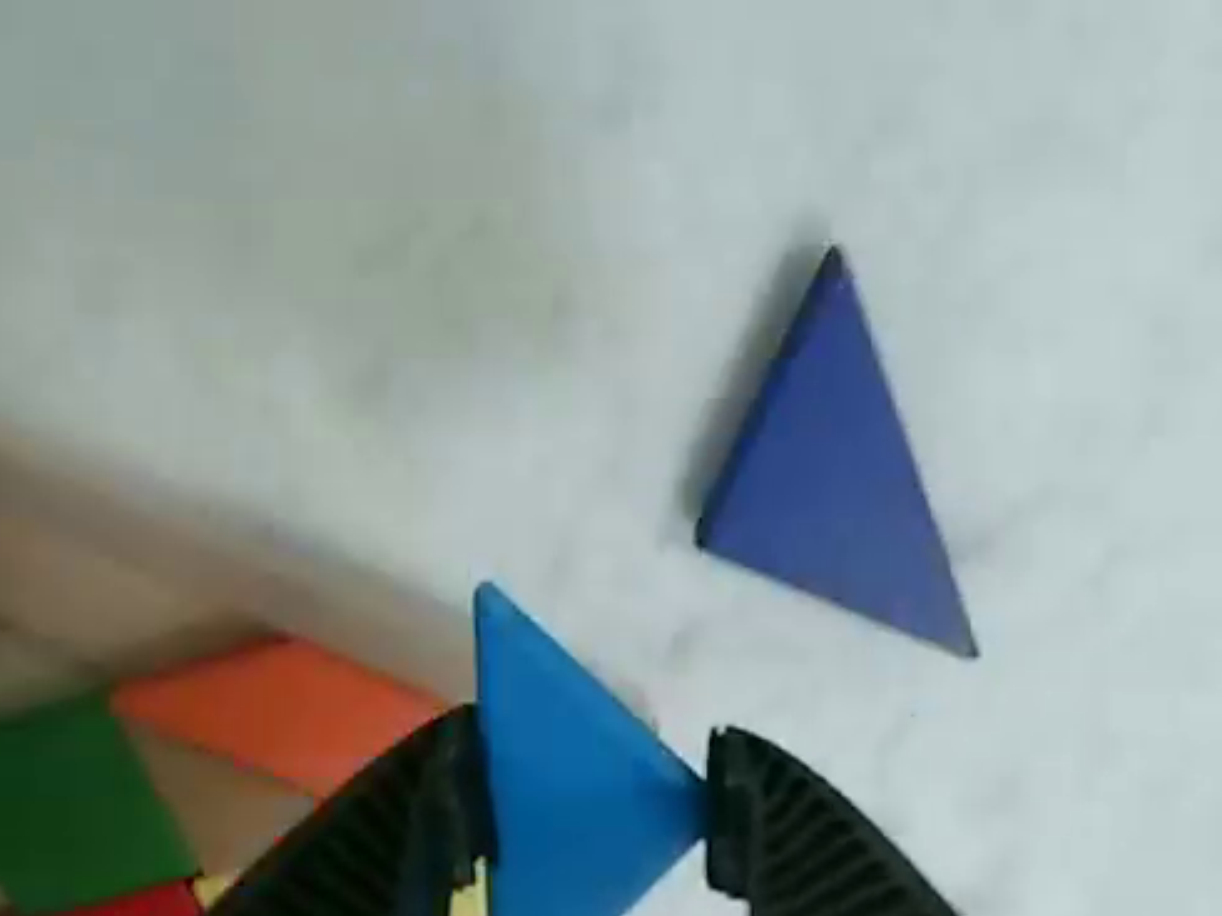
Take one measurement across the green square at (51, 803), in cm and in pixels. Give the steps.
Physical span ≈ 3.5 cm
Edge pixels: (5, 719), (104, 900)
Span in the image = √((104 - 5)² + (900 - 719)²) = 206 px
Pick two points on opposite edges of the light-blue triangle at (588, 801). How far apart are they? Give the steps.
Physical span ≈ 2.4 cm
Edge pixels: (493, 806), (701, 796)
Span in the image = √((701 - 493)² + (806 - 796)²) = 208 px
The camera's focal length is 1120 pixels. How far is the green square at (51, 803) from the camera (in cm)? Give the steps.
Distance = focal length × physical span / span in the image = 1120 × 3.5 / 206 = 19.0 cm
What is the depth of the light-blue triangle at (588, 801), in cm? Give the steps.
Distance = focal length × physical span / span in the image = 1120 × 2.4 / 208 = 12.9 cm
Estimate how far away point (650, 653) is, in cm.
17.9
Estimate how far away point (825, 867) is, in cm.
10.2
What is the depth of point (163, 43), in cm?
14.7
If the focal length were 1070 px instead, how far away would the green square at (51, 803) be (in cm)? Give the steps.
Distance = focal length × physical span / span in the image = 1070 × 3.5 / 206 = 18.2 cm
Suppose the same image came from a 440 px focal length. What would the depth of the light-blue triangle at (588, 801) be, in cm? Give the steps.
Distance = focal length × physical span / span in the image = 440 × 2.4 / 208 = 5.1 cm
